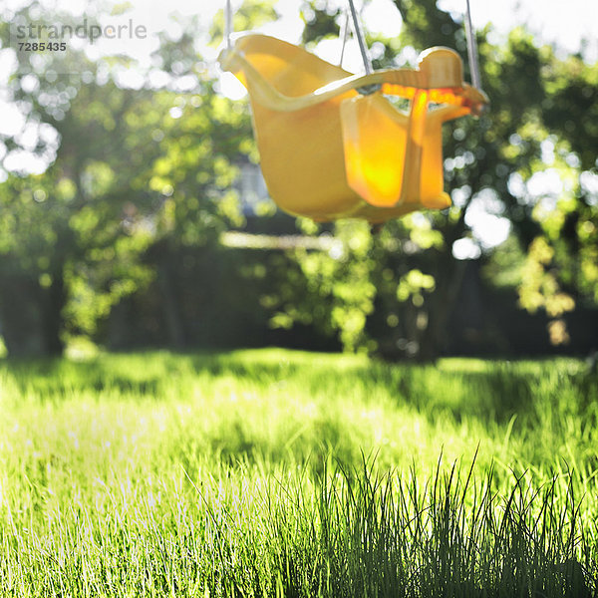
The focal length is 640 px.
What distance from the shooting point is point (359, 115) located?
2.12 meters

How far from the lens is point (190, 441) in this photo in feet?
8.23

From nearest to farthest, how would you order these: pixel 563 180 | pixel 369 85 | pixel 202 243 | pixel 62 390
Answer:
pixel 369 85 < pixel 62 390 < pixel 563 180 < pixel 202 243

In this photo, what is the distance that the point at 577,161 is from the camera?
667 centimetres

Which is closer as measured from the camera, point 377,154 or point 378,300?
point 377,154

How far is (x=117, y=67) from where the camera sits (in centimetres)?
736

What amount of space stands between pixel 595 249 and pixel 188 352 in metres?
5.50

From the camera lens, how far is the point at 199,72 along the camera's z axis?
4.71 metres

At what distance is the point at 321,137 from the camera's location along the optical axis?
2.19 metres

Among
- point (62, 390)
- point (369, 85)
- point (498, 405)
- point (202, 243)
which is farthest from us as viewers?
point (202, 243)

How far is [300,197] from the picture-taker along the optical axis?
7.78 ft

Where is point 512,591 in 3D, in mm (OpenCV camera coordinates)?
(446, 610, 1331)

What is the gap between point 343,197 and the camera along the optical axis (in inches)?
87.5

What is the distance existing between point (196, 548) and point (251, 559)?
0.42 ft

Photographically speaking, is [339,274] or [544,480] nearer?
[544,480]

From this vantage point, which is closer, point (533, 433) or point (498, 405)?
point (533, 433)

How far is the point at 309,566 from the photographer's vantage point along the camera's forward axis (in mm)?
1431

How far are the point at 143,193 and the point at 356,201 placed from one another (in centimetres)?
615

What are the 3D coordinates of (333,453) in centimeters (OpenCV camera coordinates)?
(12, 55, 226)

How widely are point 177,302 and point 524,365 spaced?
659 cm

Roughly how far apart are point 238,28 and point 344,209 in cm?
325

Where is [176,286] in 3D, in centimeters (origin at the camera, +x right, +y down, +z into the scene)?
(-212, -22, 1109)

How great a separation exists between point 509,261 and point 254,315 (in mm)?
22440
